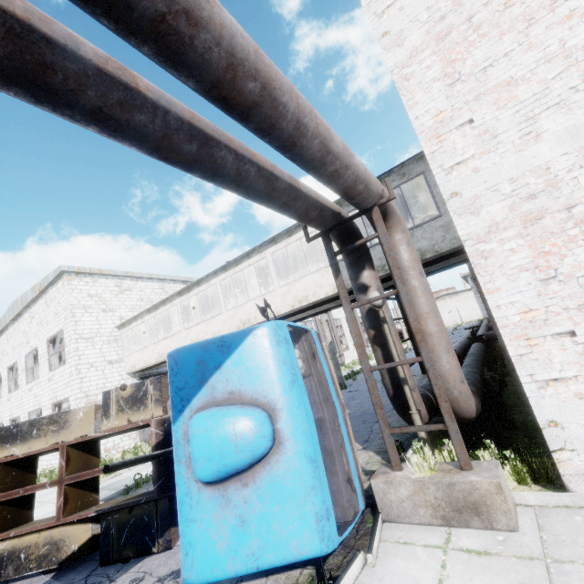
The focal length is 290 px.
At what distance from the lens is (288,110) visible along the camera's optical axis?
273cm

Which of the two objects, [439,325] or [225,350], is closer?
[225,350]

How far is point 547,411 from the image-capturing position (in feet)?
13.2

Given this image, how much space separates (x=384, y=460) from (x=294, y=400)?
4216mm

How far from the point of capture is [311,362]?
4965 millimetres

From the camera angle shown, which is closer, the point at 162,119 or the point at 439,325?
the point at 162,119

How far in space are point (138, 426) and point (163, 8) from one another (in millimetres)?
6658

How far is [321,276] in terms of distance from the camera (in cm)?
1065

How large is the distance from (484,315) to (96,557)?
4914 centimetres

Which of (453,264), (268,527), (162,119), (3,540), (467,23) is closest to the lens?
(162,119)

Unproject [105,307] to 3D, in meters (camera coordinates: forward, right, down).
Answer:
(18.48, -11.81, 1.01)

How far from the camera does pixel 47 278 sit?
18188mm

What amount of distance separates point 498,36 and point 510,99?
3.48ft

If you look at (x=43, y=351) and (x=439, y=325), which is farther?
(x=43, y=351)

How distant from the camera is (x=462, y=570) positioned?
323 cm

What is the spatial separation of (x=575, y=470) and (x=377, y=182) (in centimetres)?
484

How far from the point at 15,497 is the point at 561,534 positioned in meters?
9.51

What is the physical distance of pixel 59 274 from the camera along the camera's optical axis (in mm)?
17406

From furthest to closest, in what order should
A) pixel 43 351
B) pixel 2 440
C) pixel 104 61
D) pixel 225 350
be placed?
1. pixel 43 351
2. pixel 2 440
3. pixel 225 350
4. pixel 104 61

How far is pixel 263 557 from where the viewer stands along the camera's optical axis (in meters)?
3.19

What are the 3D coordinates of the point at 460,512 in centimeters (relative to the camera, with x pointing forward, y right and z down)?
(388, 224, 293)

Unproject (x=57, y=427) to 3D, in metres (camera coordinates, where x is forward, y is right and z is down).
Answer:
(6.37, -5.12, 2.95)

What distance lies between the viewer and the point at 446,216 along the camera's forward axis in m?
8.43
